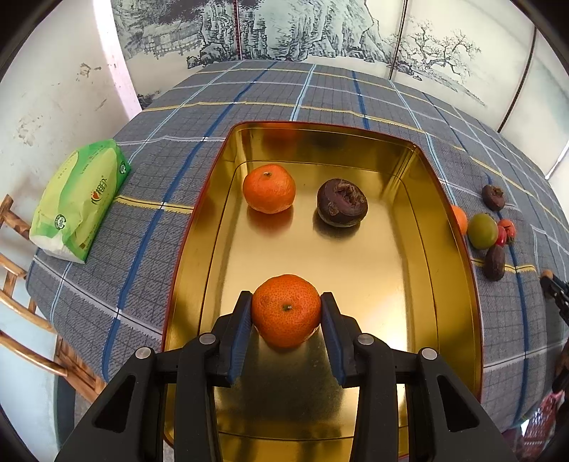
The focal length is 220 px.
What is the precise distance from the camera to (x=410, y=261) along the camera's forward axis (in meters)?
0.163

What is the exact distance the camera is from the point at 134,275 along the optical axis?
151mm

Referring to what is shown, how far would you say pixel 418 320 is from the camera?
0.452 feet

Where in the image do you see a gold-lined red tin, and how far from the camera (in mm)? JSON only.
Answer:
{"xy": [459, 284], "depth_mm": 113}

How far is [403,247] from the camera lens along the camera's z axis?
6.65 inches

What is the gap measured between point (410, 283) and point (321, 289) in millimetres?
75

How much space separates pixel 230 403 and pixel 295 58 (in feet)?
2.623

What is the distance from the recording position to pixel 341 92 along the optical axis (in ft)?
1.086

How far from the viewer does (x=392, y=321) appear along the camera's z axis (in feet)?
0.456

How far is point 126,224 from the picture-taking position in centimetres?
17.5

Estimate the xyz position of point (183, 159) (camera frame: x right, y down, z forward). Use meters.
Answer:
(-0.119, -0.095, 0.222)

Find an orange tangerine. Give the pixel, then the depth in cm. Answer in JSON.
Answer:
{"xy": [286, 313], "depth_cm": 10.3}

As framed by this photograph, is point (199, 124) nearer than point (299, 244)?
No

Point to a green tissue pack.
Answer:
(80, 206)

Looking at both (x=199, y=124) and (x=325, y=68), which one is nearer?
(x=199, y=124)

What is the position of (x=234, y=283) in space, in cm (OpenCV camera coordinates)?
(-3.7, 3.0, 15.1)

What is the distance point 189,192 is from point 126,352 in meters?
0.156

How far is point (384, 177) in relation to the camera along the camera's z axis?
0.207 meters

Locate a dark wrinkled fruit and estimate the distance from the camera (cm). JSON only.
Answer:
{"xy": [342, 203], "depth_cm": 15.9}

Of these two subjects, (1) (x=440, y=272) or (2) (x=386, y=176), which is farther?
(2) (x=386, y=176)

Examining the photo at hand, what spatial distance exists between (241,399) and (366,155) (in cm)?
23.1

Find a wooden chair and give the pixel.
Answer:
[14,281]
